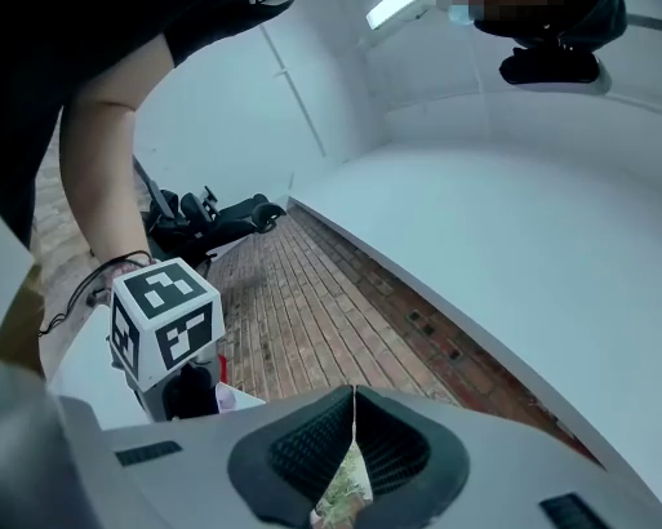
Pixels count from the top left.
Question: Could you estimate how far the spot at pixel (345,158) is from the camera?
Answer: 255.0 centimetres, roughly.

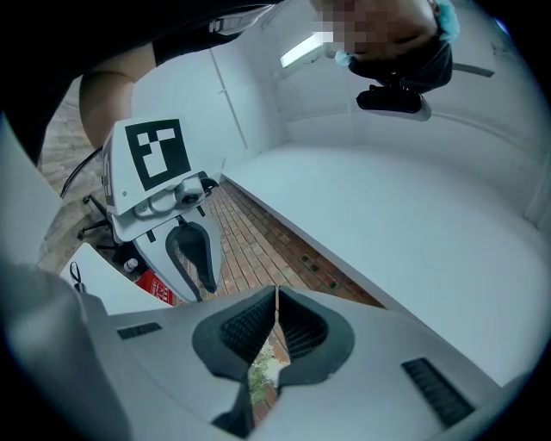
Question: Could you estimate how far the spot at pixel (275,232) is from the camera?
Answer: 86.0 centimetres, roughly.

